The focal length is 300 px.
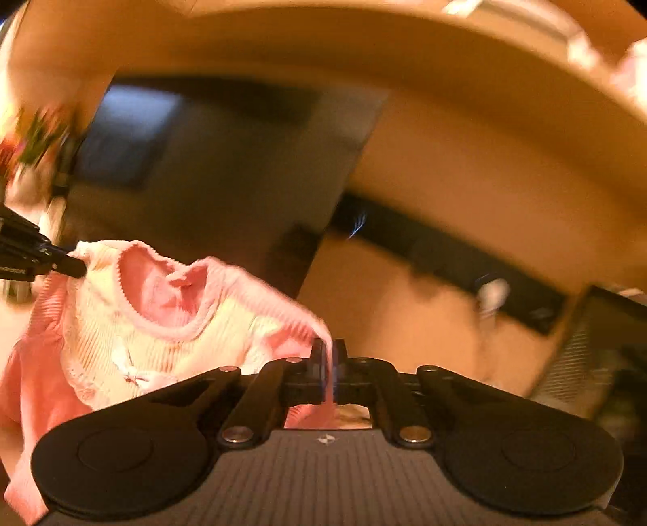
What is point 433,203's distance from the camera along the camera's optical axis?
49.5 cm

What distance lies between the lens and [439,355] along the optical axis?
53.5 cm

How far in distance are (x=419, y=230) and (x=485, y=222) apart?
0.12 metres

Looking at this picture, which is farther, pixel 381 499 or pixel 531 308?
pixel 531 308

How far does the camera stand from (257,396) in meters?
0.07

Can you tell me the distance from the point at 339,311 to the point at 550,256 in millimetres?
422

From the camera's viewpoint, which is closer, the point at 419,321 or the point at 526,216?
the point at 526,216

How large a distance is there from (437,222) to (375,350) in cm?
26.8

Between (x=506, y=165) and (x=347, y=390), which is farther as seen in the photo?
(x=506, y=165)

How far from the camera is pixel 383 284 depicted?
0.55 meters

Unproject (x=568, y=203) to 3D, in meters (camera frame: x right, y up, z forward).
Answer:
(0.434, 0.134, 0.403)

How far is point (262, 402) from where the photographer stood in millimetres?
70

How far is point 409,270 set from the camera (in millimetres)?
532

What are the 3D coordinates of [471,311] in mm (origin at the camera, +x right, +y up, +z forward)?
(262, -62, 505)

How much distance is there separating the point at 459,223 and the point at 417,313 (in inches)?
7.15

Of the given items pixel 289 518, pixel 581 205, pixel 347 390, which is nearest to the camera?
pixel 289 518

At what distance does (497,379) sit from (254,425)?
0.58m

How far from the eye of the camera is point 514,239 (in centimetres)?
45.4

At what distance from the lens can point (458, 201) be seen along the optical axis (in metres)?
0.48

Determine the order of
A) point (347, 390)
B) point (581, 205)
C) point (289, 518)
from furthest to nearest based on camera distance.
1. point (581, 205)
2. point (347, 390)
3. point (289, 518)

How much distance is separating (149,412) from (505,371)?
59.2cm

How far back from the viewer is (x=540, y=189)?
422mm

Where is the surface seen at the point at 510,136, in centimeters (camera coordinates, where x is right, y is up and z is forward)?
(32.8, 25.5, 42.6)
